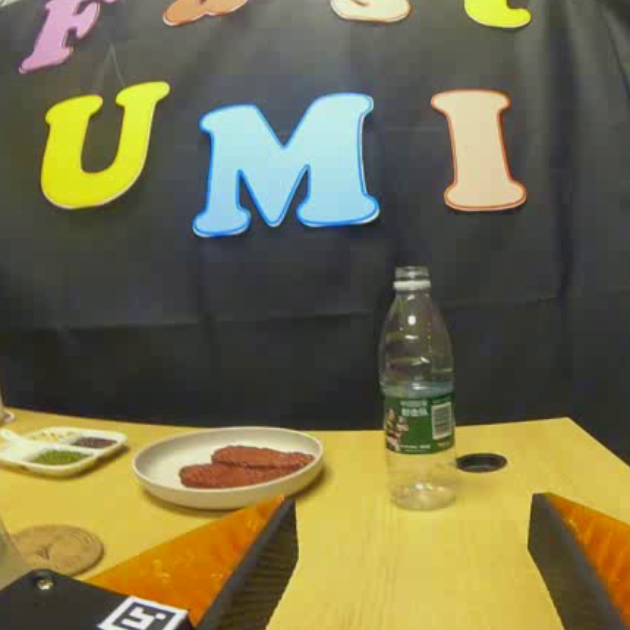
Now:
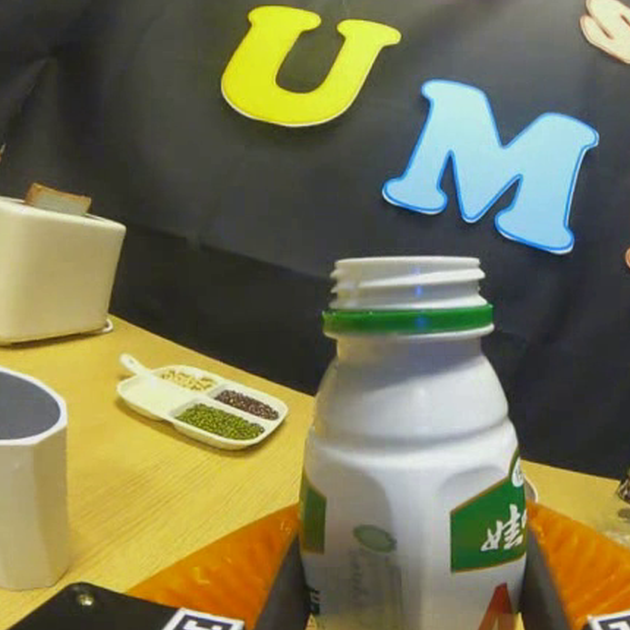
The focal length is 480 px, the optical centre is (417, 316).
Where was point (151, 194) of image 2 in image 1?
[21, 301]
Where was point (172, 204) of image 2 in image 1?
[37, 304]
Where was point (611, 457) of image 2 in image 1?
[515, 398]
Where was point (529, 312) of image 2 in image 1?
[367, 286]
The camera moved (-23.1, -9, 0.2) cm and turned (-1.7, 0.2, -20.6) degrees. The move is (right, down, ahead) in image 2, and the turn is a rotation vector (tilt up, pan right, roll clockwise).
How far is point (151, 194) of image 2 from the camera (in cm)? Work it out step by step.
Match in image 1: (21, 301)
Lens distortion: too large to triangulate
Estimated depth ≈ 67.3 cm
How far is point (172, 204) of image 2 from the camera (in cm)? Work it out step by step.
Match in image 1: (37, 304)
Lens distortion: too large to triangulate
Estimated depth ≈ 67.7 cm
